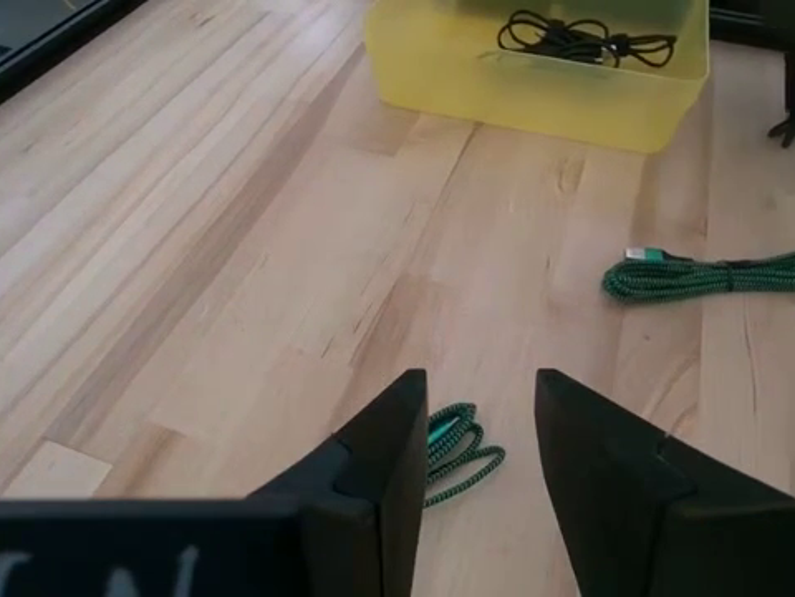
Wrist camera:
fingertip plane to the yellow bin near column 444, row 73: 35.3 centimetres
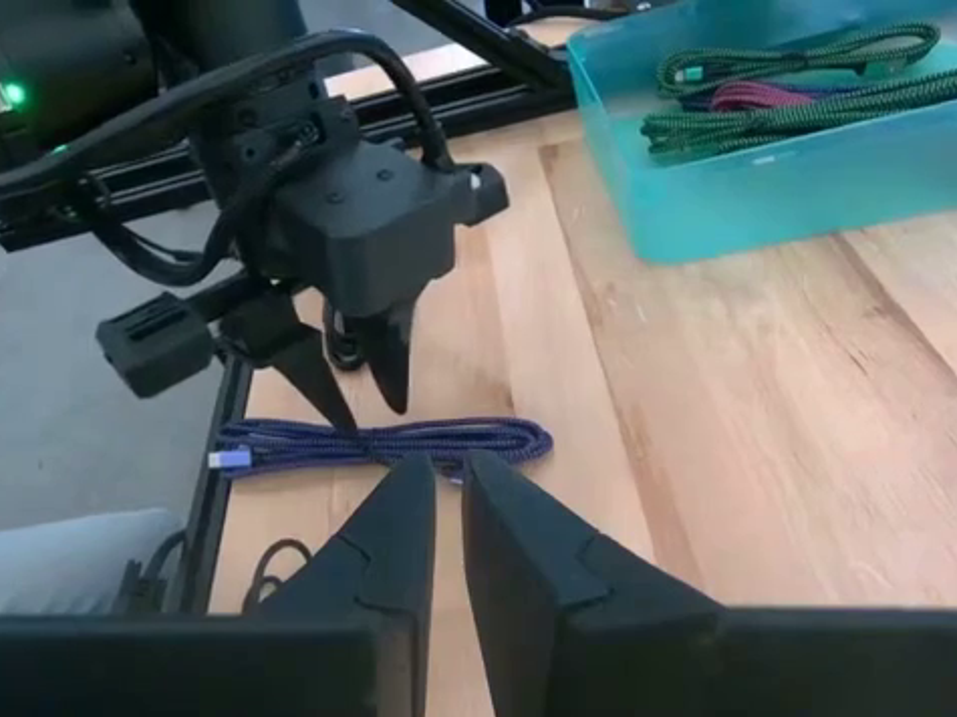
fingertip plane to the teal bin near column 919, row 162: 23.3 centimetres
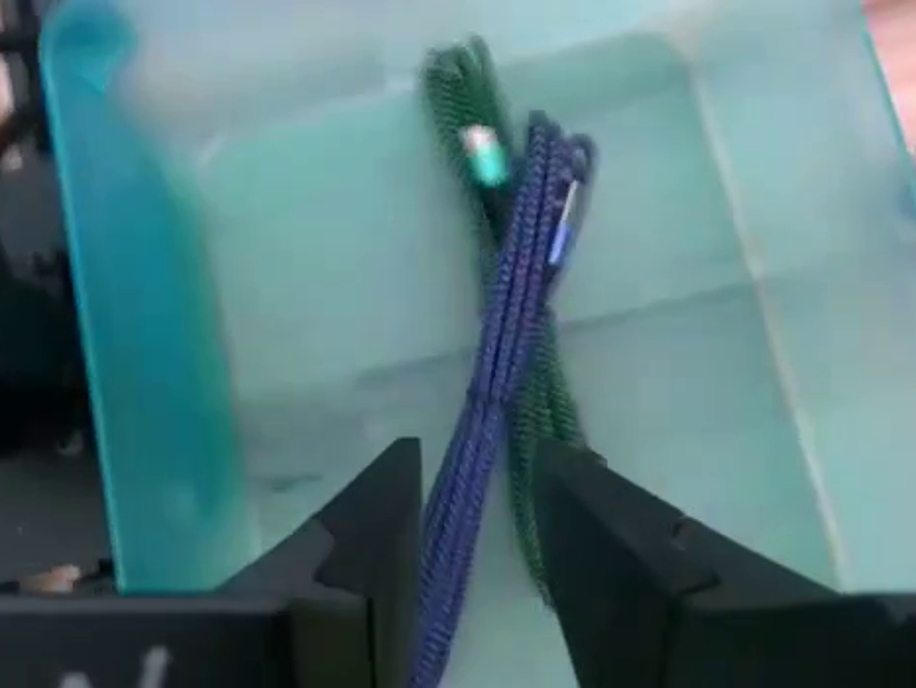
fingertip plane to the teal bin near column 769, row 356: 8.7 centimetres
